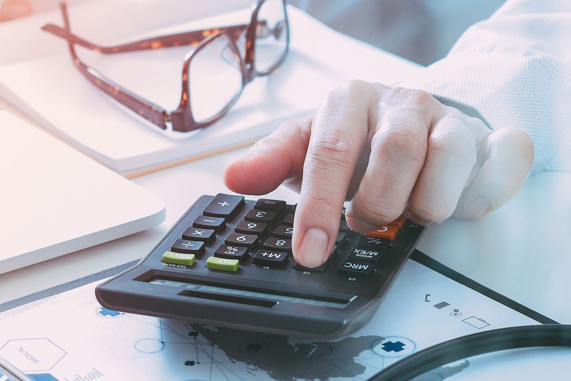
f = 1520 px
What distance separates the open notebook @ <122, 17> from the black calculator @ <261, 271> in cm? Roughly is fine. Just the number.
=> 34
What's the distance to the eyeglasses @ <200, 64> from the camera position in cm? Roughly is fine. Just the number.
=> 93
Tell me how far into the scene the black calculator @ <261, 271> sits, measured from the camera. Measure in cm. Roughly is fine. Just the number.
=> 68
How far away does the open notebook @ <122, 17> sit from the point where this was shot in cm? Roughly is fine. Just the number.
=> 99
